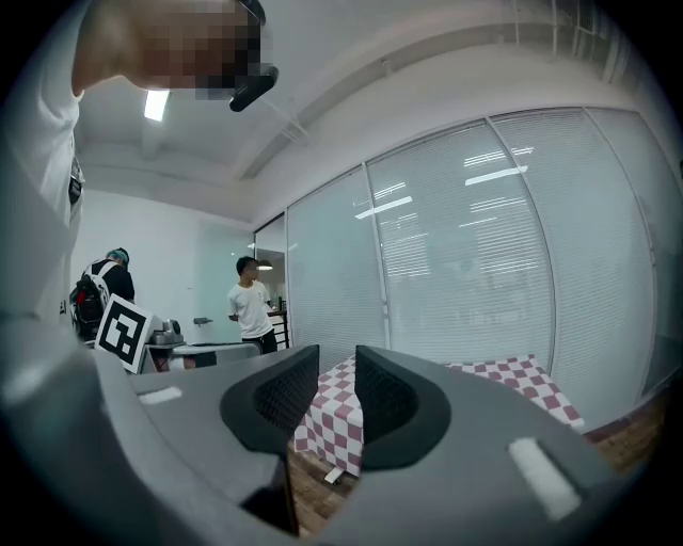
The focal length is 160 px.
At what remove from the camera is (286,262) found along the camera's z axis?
1.771 meters

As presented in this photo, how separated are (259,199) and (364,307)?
2317 mm

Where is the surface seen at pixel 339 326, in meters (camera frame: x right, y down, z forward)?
(-0.001, 0.472, 1.307)

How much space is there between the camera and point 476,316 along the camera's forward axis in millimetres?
755

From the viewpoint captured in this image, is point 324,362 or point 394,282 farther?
point 324,362

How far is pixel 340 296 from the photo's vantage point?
1.319m

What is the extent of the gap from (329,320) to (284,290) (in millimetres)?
760

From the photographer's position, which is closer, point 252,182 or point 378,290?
point 378,290

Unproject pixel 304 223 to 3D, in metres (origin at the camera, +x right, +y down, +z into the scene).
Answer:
(-0.371, -0.494, 1.643)

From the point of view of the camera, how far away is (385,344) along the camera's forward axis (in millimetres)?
1053

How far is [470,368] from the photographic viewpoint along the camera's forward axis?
66.4 centimetres

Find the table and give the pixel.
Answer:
[512,373]

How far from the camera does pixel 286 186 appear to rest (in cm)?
190.1

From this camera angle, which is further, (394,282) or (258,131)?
(258,131)

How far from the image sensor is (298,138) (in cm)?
182.3

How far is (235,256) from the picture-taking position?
210.9cm

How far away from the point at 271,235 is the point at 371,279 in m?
1.653

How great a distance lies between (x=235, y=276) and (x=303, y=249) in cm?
123.5
